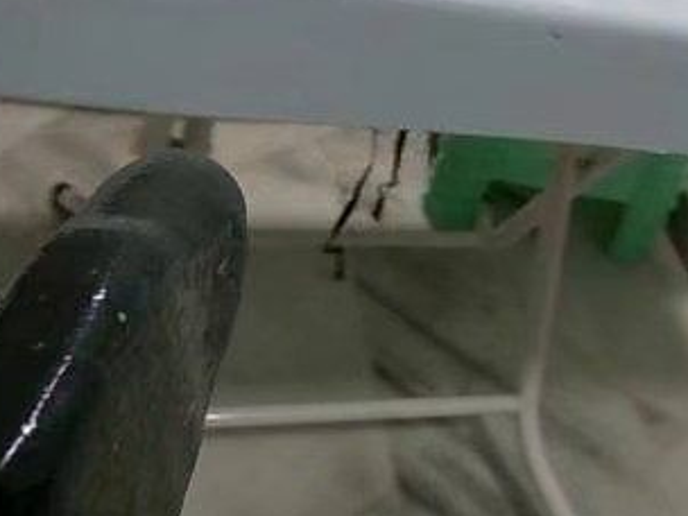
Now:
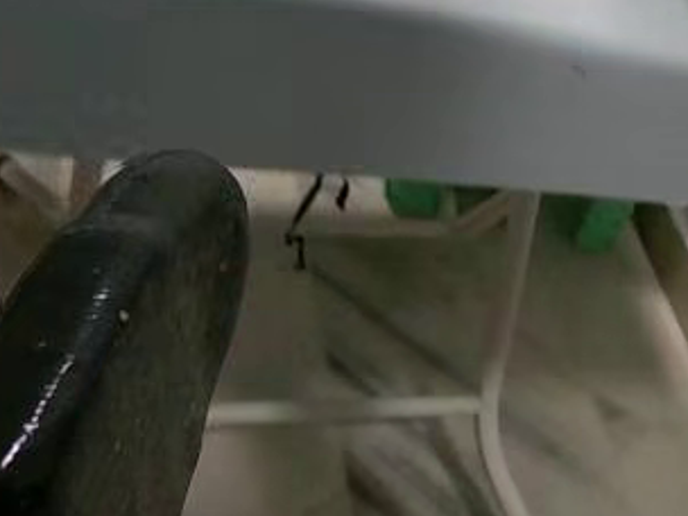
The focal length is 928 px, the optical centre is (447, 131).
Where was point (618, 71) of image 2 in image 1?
[596, 36]
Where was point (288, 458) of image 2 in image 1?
[339, 460]
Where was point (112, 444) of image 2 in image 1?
on the gripper
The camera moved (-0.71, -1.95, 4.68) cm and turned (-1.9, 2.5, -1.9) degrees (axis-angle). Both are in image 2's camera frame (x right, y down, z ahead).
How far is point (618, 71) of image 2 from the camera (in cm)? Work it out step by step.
Same point in image 1: (596, 36)
Lens distortion: small
Corrected for the turn = (596, 36) rotated by (1.9, -2.5, 1.9) degrees = (559, 10)
Shift in y = 10 − 71 = -61 px
Pixels from centre = 10 − 131 = -121 px
Depth = (focal length × move down − pixels from centre × move ahead) / shift = (928 × (-1.95) − (-121) × 4.68) / (-61) = (-1809.6 − (-566.28)) / (-61) = -1243.32 / (-61) = 20.4 cm
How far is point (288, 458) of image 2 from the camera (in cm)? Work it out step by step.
Same point in image 1: (339, 460)
Lens distortion: small
Corrected for the turn = (339, 460) rotated by (1.9, -2.5, 1.9) degrees = (289, 423)
Shift in y = 423 − 458 = -35 px
Pixels from centre = 423 − 131 = 292 px
Depth = (focal length × move down − pixels from centre × move ahead) / shift = (928 × (-1.95) − 292 × 4.68) / (-35) = (-1809.6 − 1366.56) / (-35) = -3176.16 / (-35) = 90.7 cm
